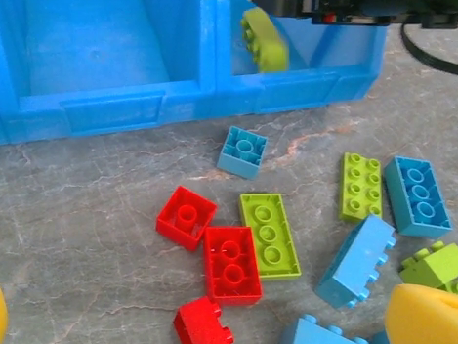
Operator: How long is the blue brick at column 417, row 203 from one end to the other?
[a] 7 cm
[b] 4 cm
[c] 21 cm
[d] 12 cm
Robot: [a] 7 cm
Operator: 2 cm of clearance, enough for the blue brick at column 417, row 203?
[a] Yes
[b] No
Robot: [b] No
Operator: what depth is the blue brick at column 417, row 203 at
[a] 30 cm
[b] 57 cm
Robot: [a] 30 cm
